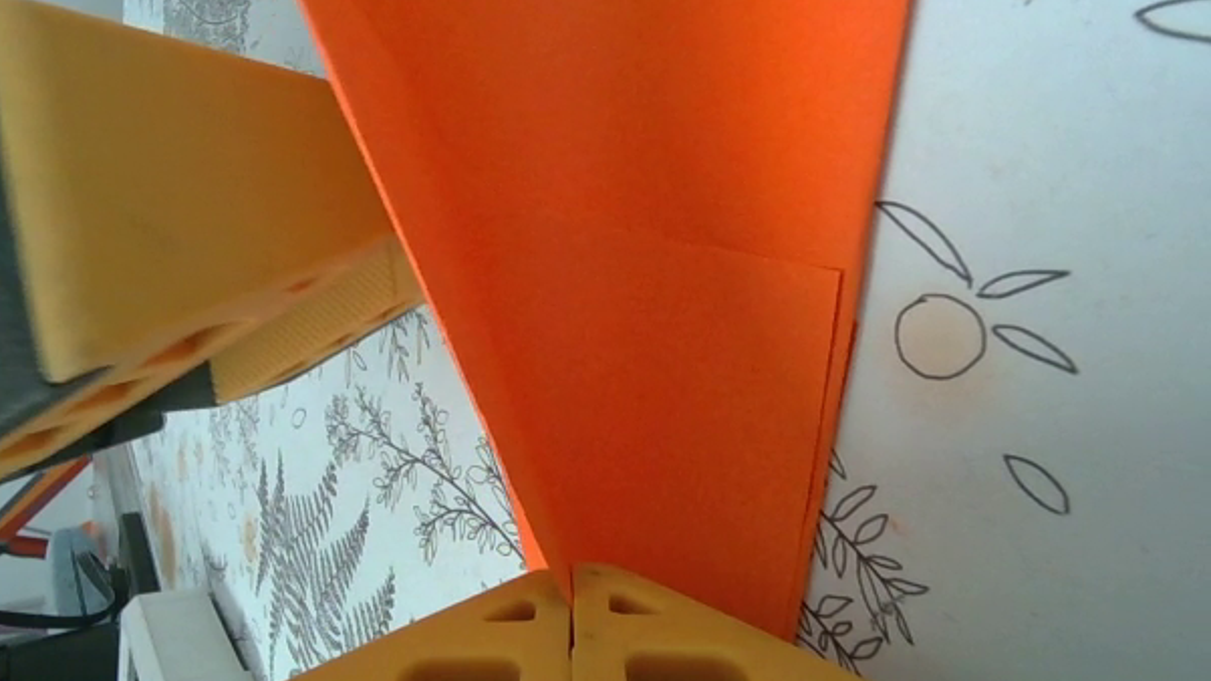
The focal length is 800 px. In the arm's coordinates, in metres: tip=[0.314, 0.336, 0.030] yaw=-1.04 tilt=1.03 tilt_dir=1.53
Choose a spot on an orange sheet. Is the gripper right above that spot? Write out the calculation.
Orange sheet: pixel (613, 49)
Spot straight below the gripper: (666, 585)
Gap right in the image ~ 0.006 m (measured parallel to the ground, though from here the point appears left of the landing spot)
Gap up in the image ~ 0.065 m
Image right, in the arm's axes = (cos(yaw), sin(yaw)) = (cos(-1.04), sin(-1.04)) = (0.506, -0.862)
Image up, in the arm's axes = (-sin(yaw), cos(yaw)) = (0.862, 0.506)
Move = gap right * image right + gap up * image up = 0.006 * (0.506, -0.862) + 0.065 * (0.862, 0.506) = (0.059, 0.028) m
New position = tip + move = (0.314, 0.336) + (0.059, 0.028) = (0.373, 0.364) m
Length of the move = sqrt(0.059**2 + 0.028**2) = 0.065 m
Lined up (within 0.02 m)? 0.065 >= 0.02, so no
